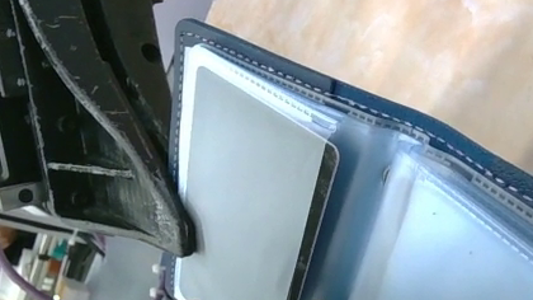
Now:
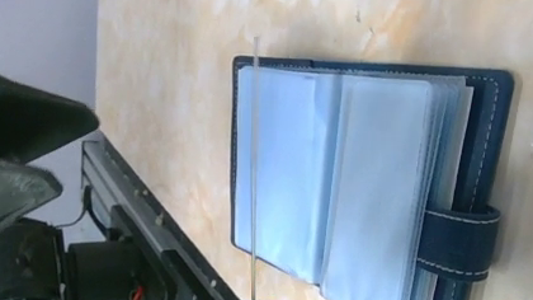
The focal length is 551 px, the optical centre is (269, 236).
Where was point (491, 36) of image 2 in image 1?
out of view
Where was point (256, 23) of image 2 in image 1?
out of view
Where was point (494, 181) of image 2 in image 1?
out of view
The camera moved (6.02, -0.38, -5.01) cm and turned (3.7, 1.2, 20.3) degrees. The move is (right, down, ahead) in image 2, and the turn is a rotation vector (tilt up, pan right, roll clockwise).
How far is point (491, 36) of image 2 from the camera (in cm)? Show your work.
Same point in image 1: out of view, so can't triangulate
Estimated depth ≈ 17.3 cm
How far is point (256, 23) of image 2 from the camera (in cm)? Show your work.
Same point in image 1: out of view, so can't triangulate
Estimated depth ≈ 30.9 cm
